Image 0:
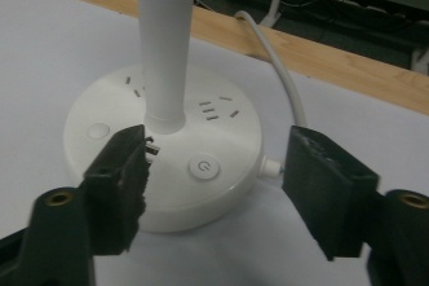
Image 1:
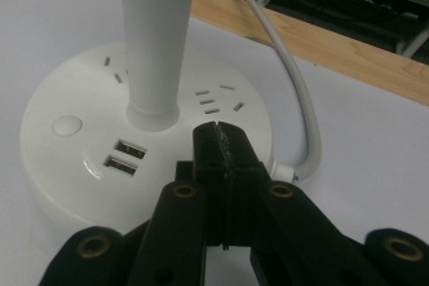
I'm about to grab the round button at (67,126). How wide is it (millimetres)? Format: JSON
{"result_mm": 12}
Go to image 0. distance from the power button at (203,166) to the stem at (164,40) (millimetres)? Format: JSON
{"result_mm": 66}
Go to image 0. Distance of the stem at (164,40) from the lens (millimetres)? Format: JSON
{"result_mm": 118}
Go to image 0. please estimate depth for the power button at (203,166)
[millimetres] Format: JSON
{"result_mm": 147}
